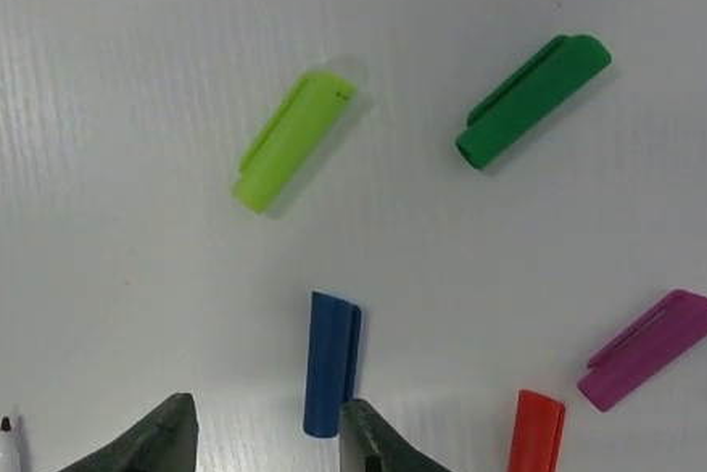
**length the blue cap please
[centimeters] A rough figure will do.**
It's about 4 cm long.

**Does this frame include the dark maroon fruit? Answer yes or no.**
no

